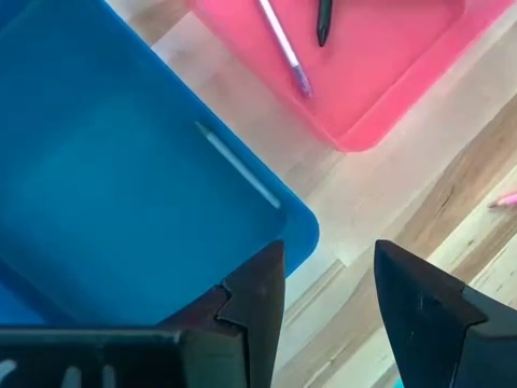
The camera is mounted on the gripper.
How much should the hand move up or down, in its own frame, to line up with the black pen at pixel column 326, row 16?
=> 4 inches up
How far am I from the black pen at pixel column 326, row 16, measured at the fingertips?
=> around 8 inches
